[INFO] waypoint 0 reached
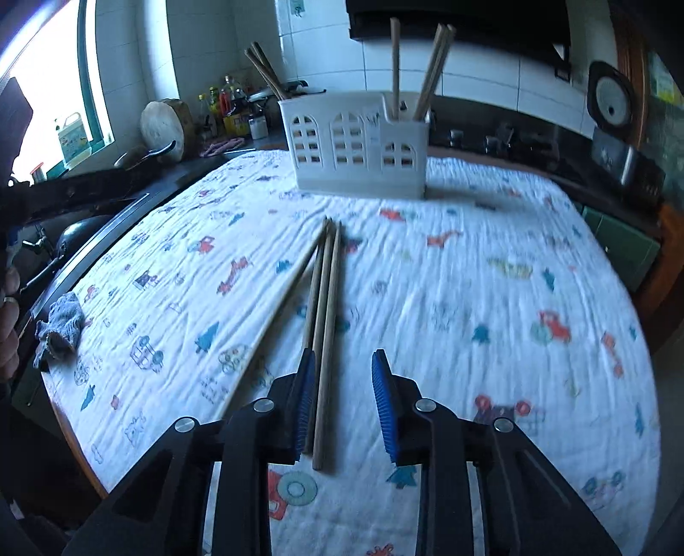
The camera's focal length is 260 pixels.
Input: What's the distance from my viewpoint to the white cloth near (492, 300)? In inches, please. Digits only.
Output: 7.6
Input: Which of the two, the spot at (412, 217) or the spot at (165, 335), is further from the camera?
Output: spot at (412, 217)
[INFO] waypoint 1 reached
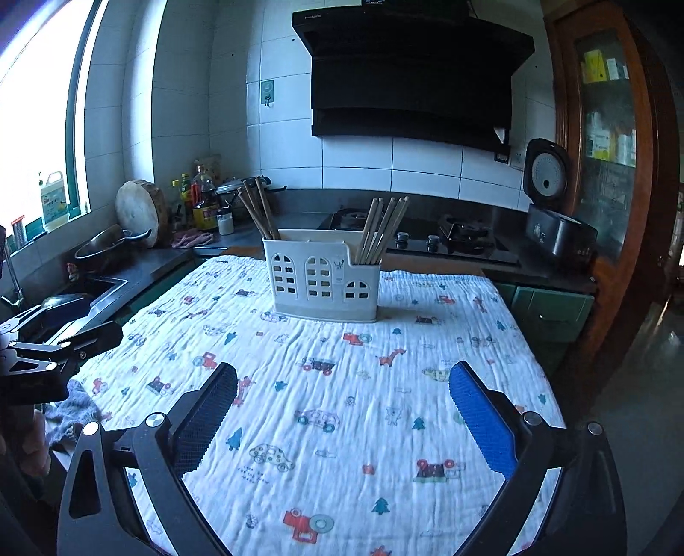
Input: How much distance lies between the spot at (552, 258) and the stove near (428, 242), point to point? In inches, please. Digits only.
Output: 20.0
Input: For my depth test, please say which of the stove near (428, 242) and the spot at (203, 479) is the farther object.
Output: stove near (428, 242)
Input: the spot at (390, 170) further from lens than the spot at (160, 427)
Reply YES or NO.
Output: YES.
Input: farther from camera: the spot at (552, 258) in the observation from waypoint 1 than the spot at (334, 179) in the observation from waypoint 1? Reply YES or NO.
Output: NO.
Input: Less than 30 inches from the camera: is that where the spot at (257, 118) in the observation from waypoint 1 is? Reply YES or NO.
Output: NO.
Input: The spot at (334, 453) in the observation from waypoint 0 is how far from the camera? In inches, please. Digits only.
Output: 5.0
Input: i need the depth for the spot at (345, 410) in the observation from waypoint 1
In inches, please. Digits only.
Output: 11.7
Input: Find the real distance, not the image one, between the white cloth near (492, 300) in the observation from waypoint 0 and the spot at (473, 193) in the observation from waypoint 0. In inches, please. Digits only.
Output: 8.7
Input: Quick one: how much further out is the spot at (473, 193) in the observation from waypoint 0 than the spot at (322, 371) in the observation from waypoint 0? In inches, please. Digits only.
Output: 6.9
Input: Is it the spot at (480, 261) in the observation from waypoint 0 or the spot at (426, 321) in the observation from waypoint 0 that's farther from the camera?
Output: spot at (480, 261) in the observation from waypoint 0
